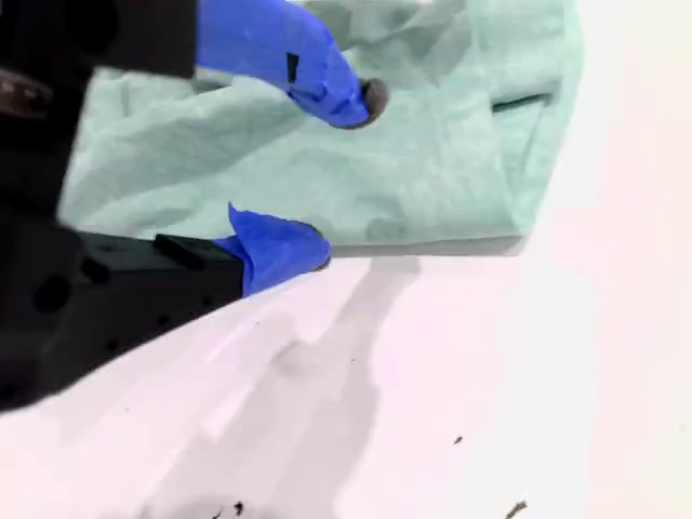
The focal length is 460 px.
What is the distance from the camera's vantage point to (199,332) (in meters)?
0.18

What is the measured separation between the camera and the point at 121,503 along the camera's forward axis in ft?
0.52

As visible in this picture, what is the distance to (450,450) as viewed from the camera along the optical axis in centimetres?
13.6

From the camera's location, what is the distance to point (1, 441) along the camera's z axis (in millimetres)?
186

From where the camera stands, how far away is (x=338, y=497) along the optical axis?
0.451ft

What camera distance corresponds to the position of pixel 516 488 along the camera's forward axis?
4.98 inches

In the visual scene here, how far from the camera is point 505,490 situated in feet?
0.42

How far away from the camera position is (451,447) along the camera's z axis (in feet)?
0.45
